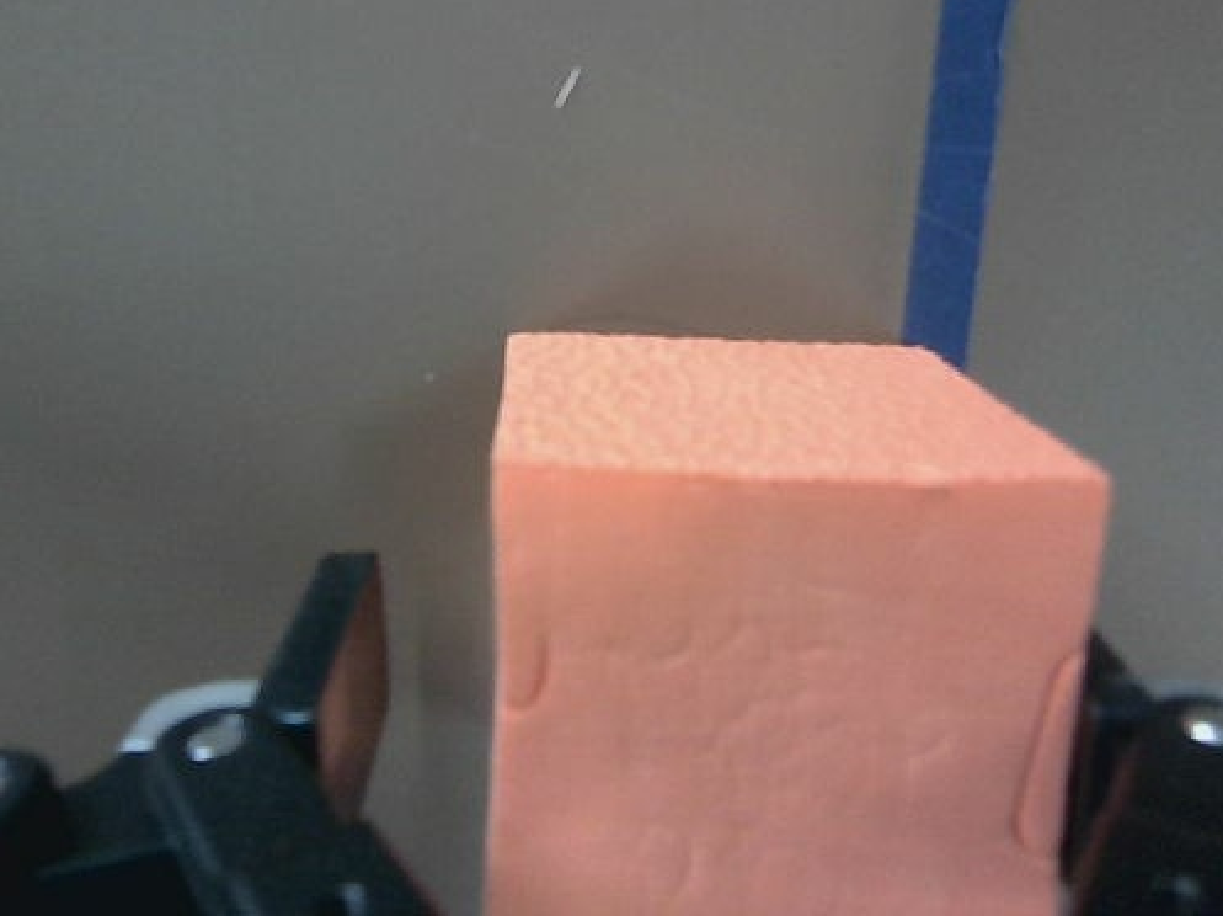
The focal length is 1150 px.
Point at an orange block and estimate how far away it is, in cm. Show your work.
Pixel: (798, 570)
Edge pixels: (498, 624), (1086, 632)
Size in the image = √((1086 − 498)² + (632 − 624)²) = 588 px
Real size ≈ 5.7 cm
Distance = focal length × real size / size in the image = 1150 × 5.7 / 588 = 11.1 cm
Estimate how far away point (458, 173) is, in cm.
15.9
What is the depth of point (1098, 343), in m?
0.167
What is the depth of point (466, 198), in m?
0.160
